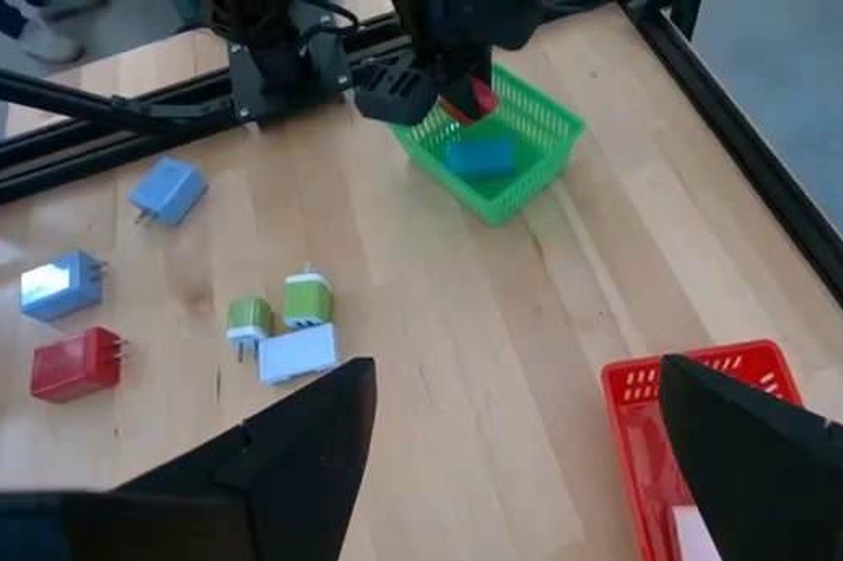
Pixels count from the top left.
1. Is the red basket at <749, 360> more than 12 cm distant from the gripper fingertips along a straight line?
Yes
2. From the camera's view, does the small white charger block at <298, 355> sit to the right or to the left of the red basket at <749, 360>?
Left
